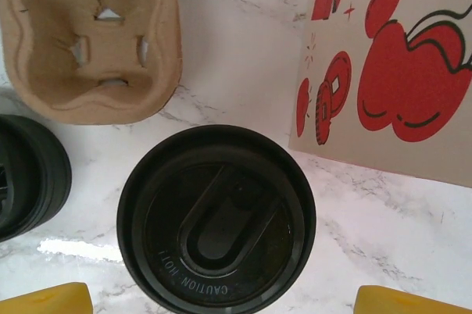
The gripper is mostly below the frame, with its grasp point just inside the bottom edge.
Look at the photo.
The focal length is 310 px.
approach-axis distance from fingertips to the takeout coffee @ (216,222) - 34 mm
